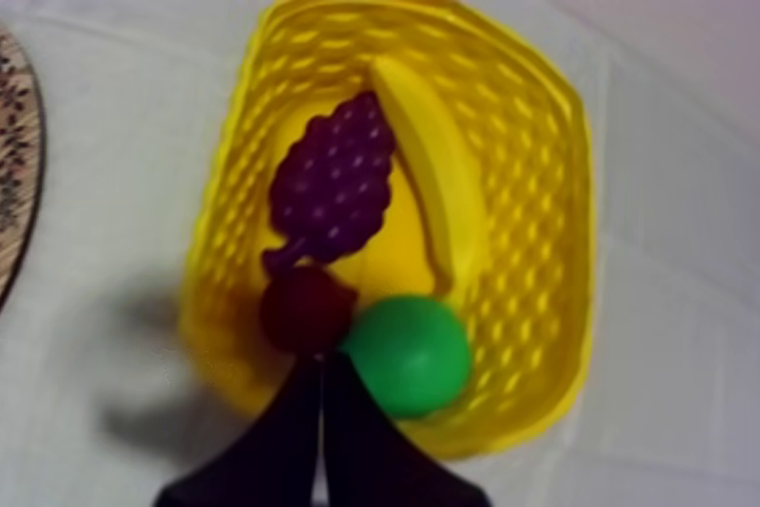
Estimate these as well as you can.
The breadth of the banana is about 4 cm.
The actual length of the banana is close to 13 cm.
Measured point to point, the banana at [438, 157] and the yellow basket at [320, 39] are 9 cm apart.
